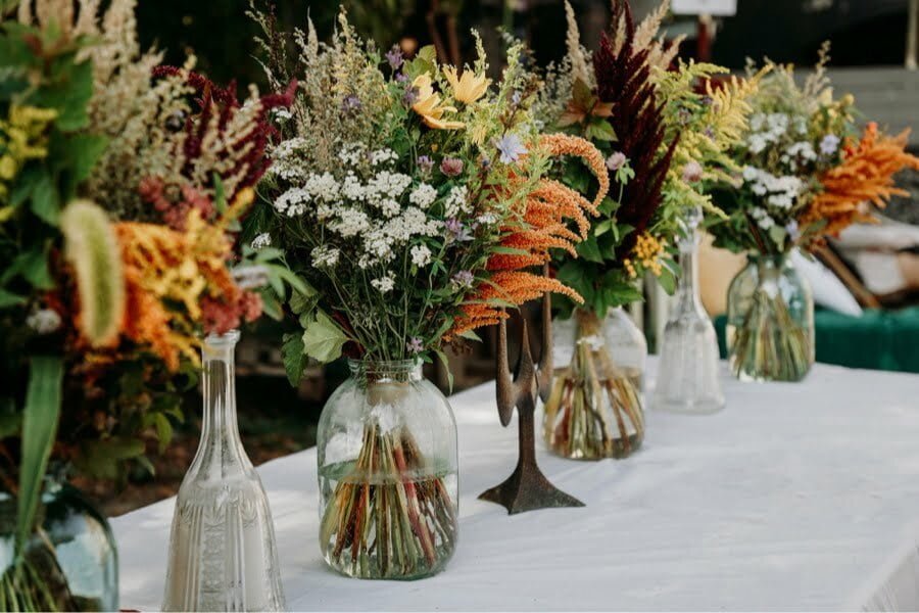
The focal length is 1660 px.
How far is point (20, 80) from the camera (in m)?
1.297
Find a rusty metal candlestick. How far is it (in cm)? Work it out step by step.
Location: (524, 398)
Edges: (526, 509), (542, 298)
Span in the image = √((542 − 526)² + (509 − 298)²) = 212 px
Physical span ≈ 24.8 cm
Depth = focal length × physical span ÷ span in the image = 1660 × 24.8 ÷ 212 = 194.2 cm
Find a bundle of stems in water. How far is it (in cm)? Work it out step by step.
Location: (388, 511)
Edges: (384, 576), (396, 427)
Span in the image = √((396 − 384)² + (576 − 427)²) = 149 px
Physical span ≈ 15.1 cm
Depth = focal length × physical span ÷ span in the image = 1660 × 15.1 ÷ 149 = 168.2 cm
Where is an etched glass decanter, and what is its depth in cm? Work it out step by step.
Location: (688, 342)
Edges: (688, 412), (692, 209)
Span in the image = √((692 − 688)² + (412 − 209)²) = 203 px
Physical span ≈ 29.3 cm
Depth = focal length × physical span ÷ span in the image = 1660 × 29.3 ÷ 203 = 239.6 cm
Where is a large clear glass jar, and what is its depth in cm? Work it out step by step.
Location: (388, 474)
Edges: (386, 362), (388, 578)
Span in the image = √((388 − 386)² + (578 − 362)²) = 216 px
Physical span ≈ 21.9 cm
Depth = focal length × physical span ÷ span in the image = 1660 × 21.9 ÷ 216 = 168.3 cm
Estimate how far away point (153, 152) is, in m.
1.380
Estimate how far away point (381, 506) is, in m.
1.658
